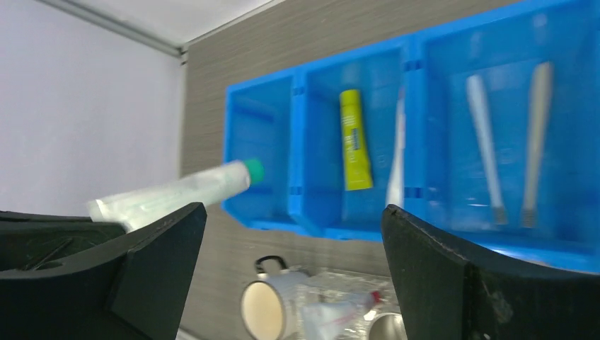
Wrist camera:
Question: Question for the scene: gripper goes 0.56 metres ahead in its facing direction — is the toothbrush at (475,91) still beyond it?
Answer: no

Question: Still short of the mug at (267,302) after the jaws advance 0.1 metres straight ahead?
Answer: no

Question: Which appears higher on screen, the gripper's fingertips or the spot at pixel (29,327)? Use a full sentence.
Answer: The gripper's fingertips are higher in the photo.

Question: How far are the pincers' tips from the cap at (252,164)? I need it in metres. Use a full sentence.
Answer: The gap between the jaw tips and the cap at (252,164) is about 0.181 metres.

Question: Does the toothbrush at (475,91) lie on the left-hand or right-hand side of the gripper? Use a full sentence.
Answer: The lateral correction needed for the toothbrush at (475,91) is to the right.

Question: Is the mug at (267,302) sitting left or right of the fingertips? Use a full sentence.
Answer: The mug at (267,302) is positioned to the gripper's left.

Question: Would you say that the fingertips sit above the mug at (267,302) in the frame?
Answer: Yes.

